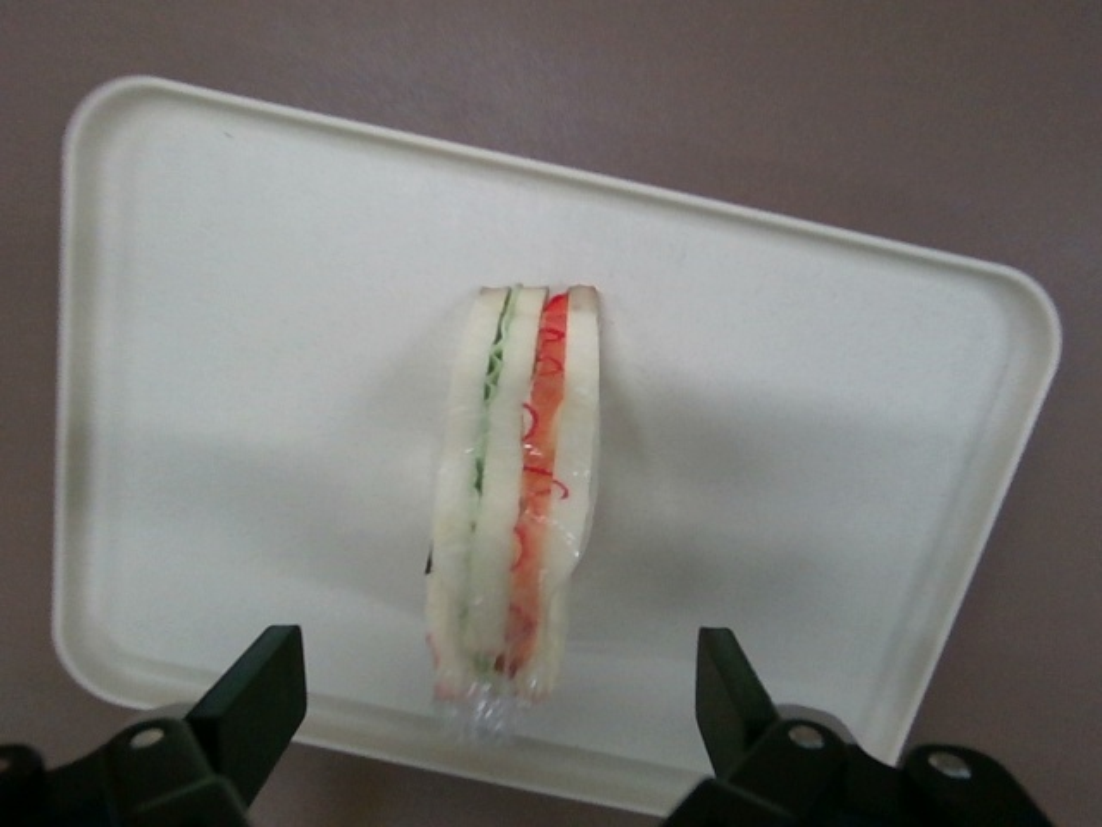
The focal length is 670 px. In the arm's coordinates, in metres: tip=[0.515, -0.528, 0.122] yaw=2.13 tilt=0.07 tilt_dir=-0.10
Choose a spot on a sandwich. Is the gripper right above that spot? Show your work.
Sandwich: at (513, 526)
Spot straight below the gripper: (516, 584)
Gap right in the image ≈ -0.002 m
Gap up in the image ≈ 0.012 m
Image right, in the arm's axes = (cos(yaw), sin(yaw)) = (cos(2.13), sin(2.13)) = (-0.531, 0.848)
Image up, in the arm's axes = (-sin(yaw), cos(yaw)) = (-0.848, -0.531)
Move = gap right × image right + gap up × image up = -0.002 × (-0.531, 0.848) + 0.012 × (-0.848, -0.531) = (-0.009, -0.008) m
New position = tip + move = (0.515, -0.528) + (-0.009, -0.008) = (0.506, -0.536) m
Distance to move = √((-0.009)² + (-0.008)²) = 0.012 m
Lined up (within 0.02 m)? 0.012 < 0.02, so yes
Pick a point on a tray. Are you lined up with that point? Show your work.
Tray: at (224, 310)
Spot straight below the gripper: (516, 584)
Gap right in the image ≈ -0.125 m
Gap up in the image ≈ 0.074 m
Image right, in the arm's axes = (cos(yaw), sin(yaw)) = (cos(2.13), sin(2.13)) = (-0.531, 0.848)
Image up, in the arm's axes = (-sin(yaw), cos(yaw)) = (-0.848, -0.531)
Move = gap right × image right + gap up × image up = -0.125 × (-0.531, 0.848) + 0.074 × (-0.848, -0.531) = (0.004, -0.145) m
New position = tip + move = (0.515, -0.528) + (0.004, -0.145) = (0.519, -0.673) m
Distance to move = √(0.004² + (-0.145)²) = 0.145 m
Lined up (within 0.02 m)? 0.145 ≥ 0.02, so no
